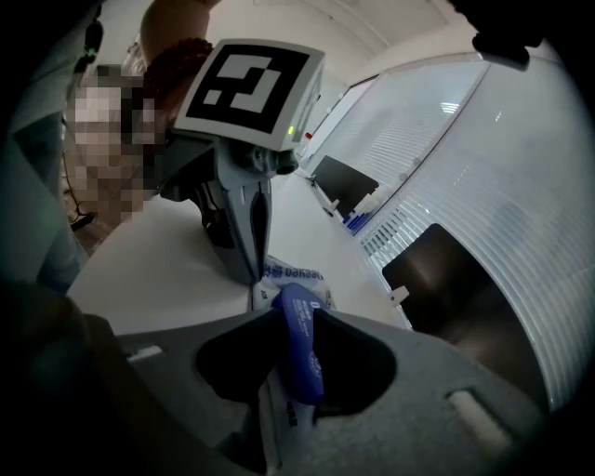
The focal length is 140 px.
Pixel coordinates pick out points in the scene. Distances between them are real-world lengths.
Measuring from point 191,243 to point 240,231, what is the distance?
0.08 meters

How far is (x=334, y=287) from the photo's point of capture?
0.25m

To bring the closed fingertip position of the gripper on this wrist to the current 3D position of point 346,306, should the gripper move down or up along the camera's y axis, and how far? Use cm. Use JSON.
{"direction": "down", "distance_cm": 7.1}

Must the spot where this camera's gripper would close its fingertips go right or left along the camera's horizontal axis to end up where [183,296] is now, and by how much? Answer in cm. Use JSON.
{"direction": "left", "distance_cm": 9.4}

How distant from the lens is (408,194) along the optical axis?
0.44m

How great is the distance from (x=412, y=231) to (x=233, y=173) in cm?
52.7

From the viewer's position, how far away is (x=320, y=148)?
1.34 metres

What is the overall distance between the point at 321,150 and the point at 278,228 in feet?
4.52

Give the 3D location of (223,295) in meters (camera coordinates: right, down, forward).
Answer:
(-0.074, 0.058, 0.123)

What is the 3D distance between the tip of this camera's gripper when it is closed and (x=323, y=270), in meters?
0.17

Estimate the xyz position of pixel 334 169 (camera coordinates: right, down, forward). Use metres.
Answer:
(0.248, -0.469, 0.912)

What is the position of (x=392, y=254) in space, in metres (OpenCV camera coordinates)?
(0.325, 0.060, 0.432)

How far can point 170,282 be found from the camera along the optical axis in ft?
0.32

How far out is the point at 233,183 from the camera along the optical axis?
9.8 centimetres

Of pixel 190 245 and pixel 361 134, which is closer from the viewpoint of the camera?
pixel 190 245

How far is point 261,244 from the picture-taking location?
0.476ft

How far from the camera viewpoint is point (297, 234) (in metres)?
0.31

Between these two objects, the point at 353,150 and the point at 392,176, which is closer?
the point at 392,176

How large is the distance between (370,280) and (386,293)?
0.234 feet

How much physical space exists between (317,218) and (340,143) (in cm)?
94.2

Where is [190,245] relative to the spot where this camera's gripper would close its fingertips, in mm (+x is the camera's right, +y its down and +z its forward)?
(-115, -43, 28)

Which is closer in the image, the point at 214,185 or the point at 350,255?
the point at 214,185

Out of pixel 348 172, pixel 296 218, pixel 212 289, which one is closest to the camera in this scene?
pixel 212 289

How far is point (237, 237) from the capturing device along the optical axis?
0.11m

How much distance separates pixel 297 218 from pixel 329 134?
1423 mm

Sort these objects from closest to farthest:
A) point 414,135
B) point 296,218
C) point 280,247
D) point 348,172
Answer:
point 280,247 < point 296,218 < point 414,135 < point 348,172

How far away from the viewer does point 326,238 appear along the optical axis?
39.6 centimetres
